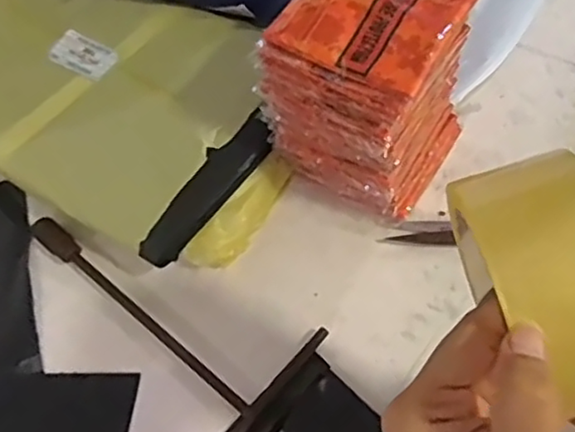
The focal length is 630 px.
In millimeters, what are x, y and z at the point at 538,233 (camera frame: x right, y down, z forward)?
(83, 6, 195)

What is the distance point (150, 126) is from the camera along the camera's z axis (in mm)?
652

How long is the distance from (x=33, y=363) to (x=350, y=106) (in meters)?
0.377

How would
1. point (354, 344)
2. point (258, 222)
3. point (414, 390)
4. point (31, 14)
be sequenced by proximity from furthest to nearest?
point (31, 14) → point (258, 222) → point (354, 344) → point (414, 390)

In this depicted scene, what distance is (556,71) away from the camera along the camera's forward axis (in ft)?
2.155

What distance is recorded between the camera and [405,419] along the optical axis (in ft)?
0.694

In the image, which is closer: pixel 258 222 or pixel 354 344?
pixel 354 344

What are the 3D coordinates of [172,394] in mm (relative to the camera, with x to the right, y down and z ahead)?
(-93, 154, 592)

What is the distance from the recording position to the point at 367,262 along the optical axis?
0.601 m

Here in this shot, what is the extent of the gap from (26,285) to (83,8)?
0.295 metres

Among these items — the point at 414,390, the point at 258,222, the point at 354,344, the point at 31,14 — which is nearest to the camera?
the point at 414,390

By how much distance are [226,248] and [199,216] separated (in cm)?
5.1

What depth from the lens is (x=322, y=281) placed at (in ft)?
1.996

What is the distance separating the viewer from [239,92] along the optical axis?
0.639 m

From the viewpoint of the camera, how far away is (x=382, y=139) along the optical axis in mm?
478

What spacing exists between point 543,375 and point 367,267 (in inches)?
16.67

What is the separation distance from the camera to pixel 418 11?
472 mm

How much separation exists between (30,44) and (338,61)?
1.286 ft

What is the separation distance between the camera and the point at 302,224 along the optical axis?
640 mm

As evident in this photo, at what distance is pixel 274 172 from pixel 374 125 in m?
0.196

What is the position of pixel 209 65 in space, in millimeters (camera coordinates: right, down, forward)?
(-74, -156, 664)

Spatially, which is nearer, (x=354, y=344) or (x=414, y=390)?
(x=414, y=390)
